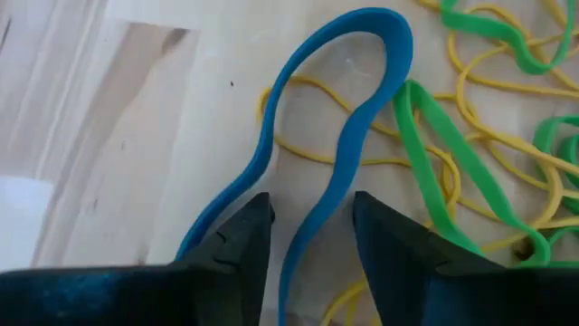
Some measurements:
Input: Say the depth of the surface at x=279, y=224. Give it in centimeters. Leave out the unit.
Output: 10.6
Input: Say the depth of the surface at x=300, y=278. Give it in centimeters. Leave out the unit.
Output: 10.3
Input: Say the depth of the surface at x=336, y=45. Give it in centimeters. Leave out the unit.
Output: 11.6
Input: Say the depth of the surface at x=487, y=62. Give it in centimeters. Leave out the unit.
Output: 11.2
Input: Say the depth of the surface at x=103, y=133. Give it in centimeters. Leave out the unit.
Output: 11.4
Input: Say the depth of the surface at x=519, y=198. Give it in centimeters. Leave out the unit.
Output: 10.3
